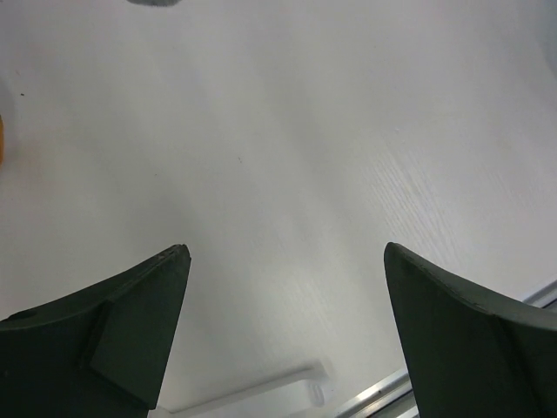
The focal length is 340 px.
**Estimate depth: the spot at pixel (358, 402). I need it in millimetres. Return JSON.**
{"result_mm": 352}

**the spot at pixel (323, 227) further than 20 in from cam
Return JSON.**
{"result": false}

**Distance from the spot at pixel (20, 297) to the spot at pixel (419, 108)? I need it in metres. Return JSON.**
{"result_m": 0.455}

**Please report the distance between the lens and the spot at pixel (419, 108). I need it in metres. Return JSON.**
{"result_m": 0.365}

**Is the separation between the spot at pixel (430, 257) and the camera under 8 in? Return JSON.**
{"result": false}

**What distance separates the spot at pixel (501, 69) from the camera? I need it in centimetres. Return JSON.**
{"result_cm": 37.2}

